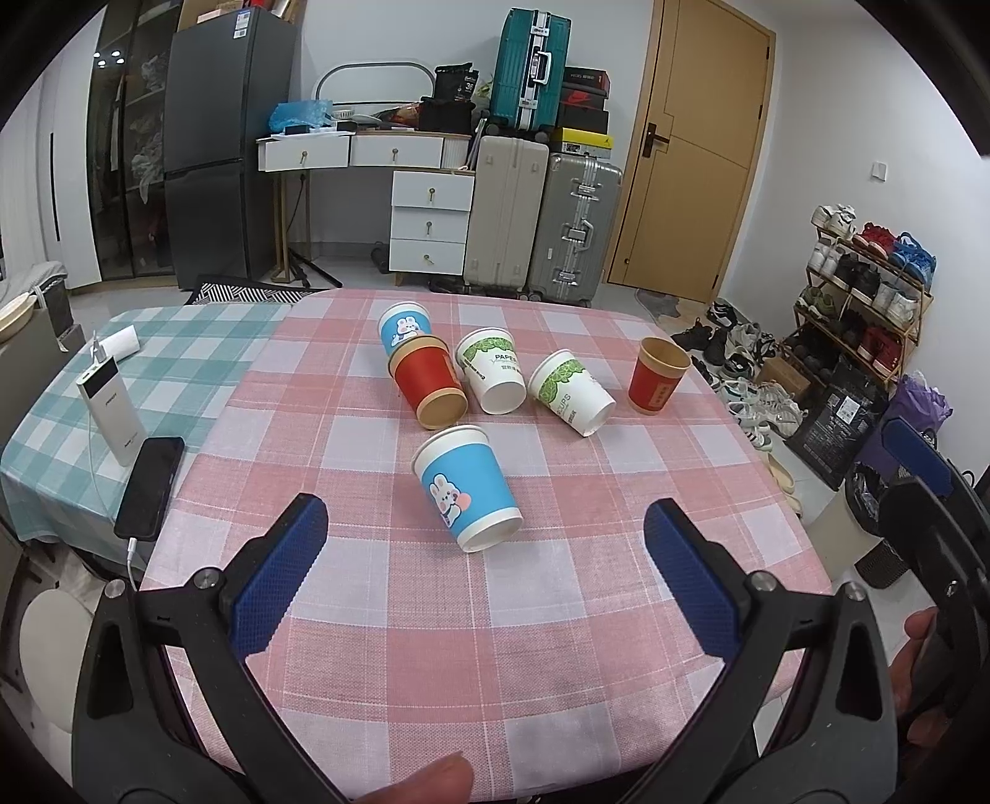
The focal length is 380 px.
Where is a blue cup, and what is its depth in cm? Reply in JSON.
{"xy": [458, 470], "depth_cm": 28.5}
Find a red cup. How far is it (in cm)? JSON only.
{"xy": [421, 367], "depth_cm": 39.5}
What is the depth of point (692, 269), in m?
2.294
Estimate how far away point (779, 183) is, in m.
1.688
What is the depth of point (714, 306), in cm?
219.3
